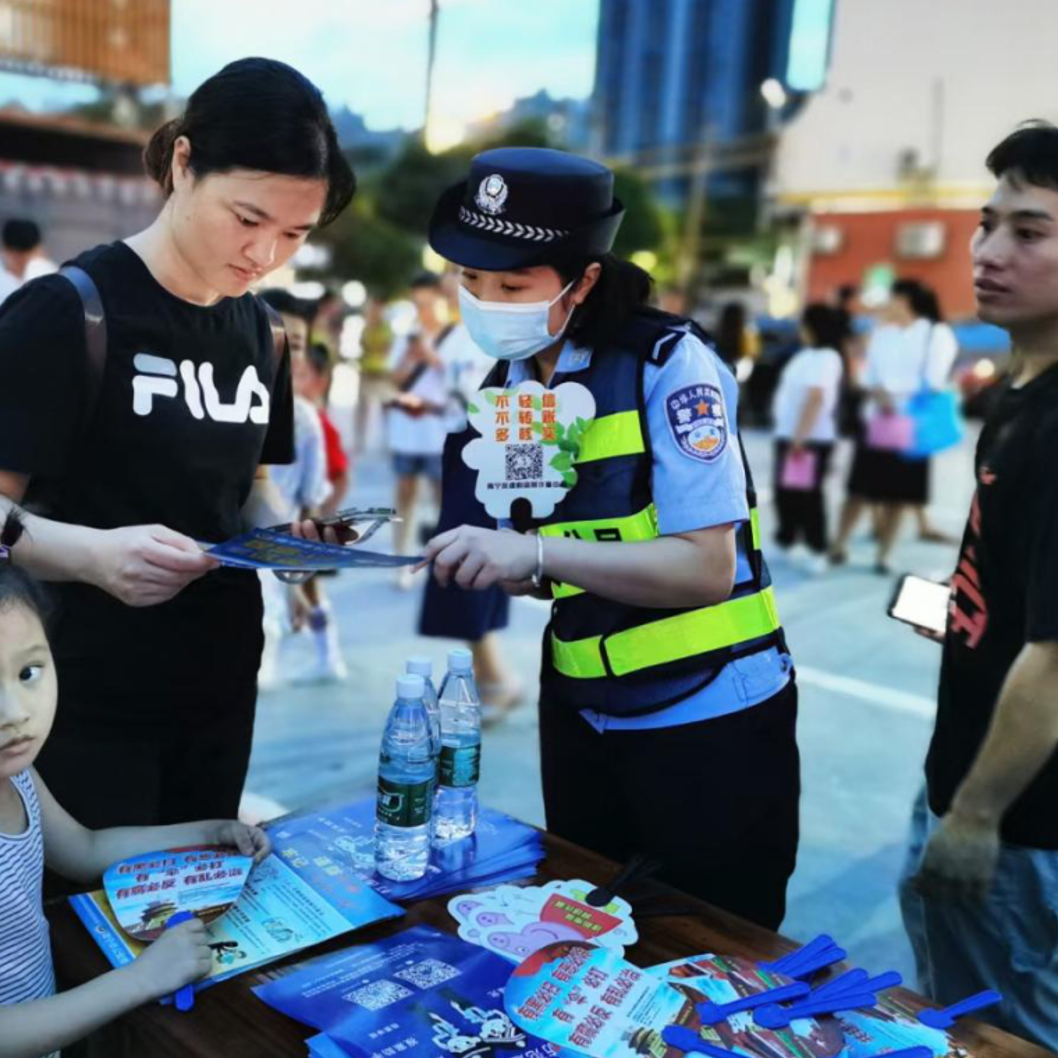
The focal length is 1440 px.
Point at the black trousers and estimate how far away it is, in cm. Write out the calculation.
Pixel: (684, 801)
Edges: (543, 759), (798, 834)
Size in the image = √((798 - 543)² + (834 - 759)²) = 266 px
Actual size ≈ 32.4 cm
Depth = focal length × actual size / size in the image = 1440 × 32.4 / 266 = 175.4 cm
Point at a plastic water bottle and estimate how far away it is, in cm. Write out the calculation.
Pixel: (405, 785)
Edges: (401, 879), (411, 675)
Size in the image = √((411 - 401)² + (879 - 675)²) = 204 px
Actual size ≈ 23.0 cm
Depth = focal length × actual size / size in the image = 1440 × 23.0 / 204 = 162.4 cm
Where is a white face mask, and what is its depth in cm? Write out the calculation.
Pixel: (511, 326)
Edges: (461, 320), (565, 327)
Size in the image = √((565 - 461)² + (327 - 320)²) = 104 px
Actual size ≈ 12.6 cm
Depth = focal length × actual size / size in the image = 1440 × 12.6 / 104 = 174.5 cm
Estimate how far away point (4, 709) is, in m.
1.425
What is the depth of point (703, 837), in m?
1.732
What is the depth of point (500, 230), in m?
1.692
